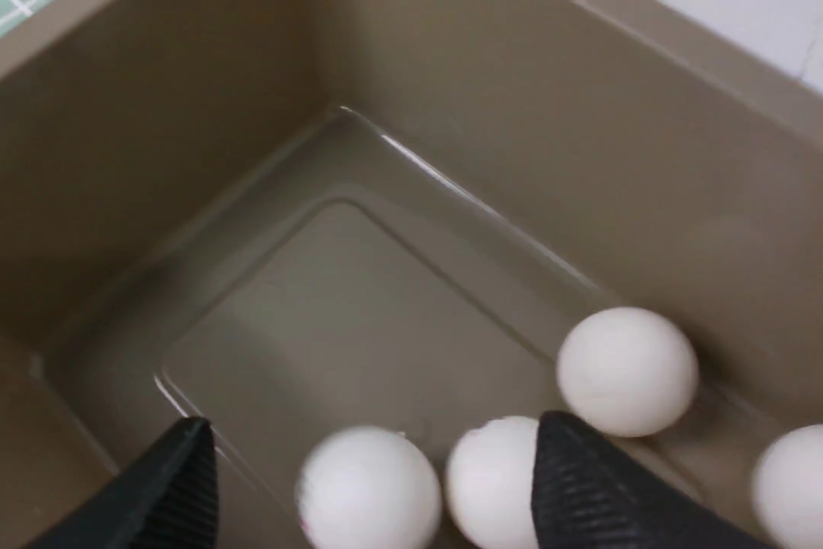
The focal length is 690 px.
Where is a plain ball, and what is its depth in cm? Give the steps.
Pixel: (628, 361)
Edges: (627, 307), (627, 436)
Size in the image = 436 - 307 = 129 px
True size ≈ 3.8 cm
Distance = focal length × true size / size in the image = 690 × 3.8 / 129 = 20.3 cm
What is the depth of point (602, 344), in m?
0.207
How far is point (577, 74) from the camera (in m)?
0.196
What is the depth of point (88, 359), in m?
0.245
